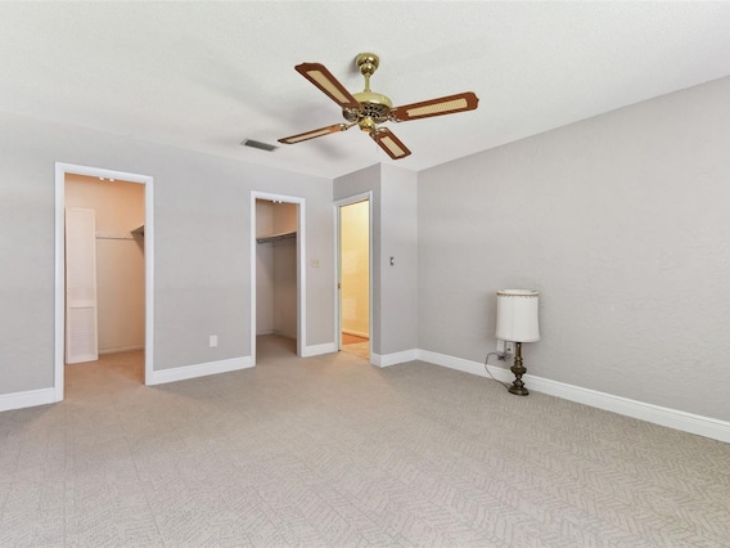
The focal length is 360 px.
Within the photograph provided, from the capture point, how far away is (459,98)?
6.21 ft

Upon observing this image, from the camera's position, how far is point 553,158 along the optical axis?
342 centimetres

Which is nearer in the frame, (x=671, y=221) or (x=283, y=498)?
(x=283, y=498)

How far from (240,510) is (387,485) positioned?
0.75 meters

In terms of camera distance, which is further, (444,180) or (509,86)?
(444,180)

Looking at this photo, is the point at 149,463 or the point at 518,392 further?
the point at 518,392

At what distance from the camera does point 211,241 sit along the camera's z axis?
4.15 m

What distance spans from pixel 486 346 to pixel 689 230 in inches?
80.3

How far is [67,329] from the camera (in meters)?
4.63

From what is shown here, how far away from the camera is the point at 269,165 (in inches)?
180

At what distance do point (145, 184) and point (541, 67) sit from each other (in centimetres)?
376

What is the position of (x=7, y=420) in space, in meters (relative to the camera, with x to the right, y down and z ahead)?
(-2.79, 1.14, 2.84)

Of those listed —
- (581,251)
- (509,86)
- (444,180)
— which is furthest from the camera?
(444,180)

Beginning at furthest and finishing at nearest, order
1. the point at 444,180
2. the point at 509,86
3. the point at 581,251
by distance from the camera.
the point at 444,180, the point at 581,251, the point at 509,86

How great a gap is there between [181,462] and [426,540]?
1.52m

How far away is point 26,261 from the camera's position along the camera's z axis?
124 inches

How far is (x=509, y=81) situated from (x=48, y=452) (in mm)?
3965

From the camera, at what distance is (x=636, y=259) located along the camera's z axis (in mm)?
2863

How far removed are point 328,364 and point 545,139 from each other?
3.43 meters

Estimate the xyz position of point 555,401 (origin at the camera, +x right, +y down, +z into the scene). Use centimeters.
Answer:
(170, 114, 321)

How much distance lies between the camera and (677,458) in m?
2.23

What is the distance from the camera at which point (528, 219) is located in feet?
11.9

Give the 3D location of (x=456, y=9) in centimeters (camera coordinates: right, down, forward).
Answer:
(48, -137, 188)
